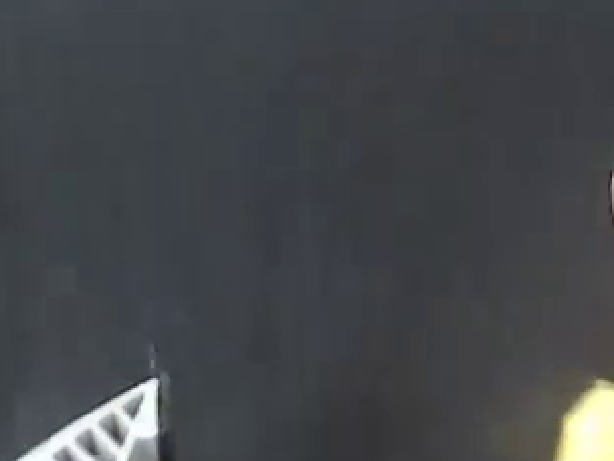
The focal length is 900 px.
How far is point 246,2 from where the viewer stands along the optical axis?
0.25m

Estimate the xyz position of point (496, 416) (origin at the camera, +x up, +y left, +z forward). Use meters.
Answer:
(-0.038, -0.038, 0.187)

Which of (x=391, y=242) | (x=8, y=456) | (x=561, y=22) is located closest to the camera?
(x=8, y=456)

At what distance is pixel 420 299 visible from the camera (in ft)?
0.66

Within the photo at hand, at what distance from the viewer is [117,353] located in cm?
19.4

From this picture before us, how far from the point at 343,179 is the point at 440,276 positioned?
0.113ft

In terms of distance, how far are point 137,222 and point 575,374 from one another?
103 millimetres

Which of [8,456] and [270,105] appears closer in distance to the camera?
[8,456]

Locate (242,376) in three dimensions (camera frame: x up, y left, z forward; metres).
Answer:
(-0.031, 0.014, 0.191)

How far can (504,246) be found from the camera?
209 mm

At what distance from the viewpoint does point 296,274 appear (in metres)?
0.20

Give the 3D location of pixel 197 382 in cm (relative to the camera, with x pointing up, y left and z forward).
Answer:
(-3.3, 2.3, 19.0)

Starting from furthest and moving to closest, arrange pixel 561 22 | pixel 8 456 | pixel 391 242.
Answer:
pixel 561 22, pixel 391 242, pixel 8 456

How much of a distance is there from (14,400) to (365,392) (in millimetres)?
75

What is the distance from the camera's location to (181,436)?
183 millimetres

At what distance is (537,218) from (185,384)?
9.0 cm

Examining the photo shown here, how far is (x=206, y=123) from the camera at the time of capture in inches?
9.09

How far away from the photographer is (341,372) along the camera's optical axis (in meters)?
0.19

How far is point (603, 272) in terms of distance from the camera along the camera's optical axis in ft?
0.68

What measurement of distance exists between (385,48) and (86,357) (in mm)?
115

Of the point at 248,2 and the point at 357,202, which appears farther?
the point at 248,2
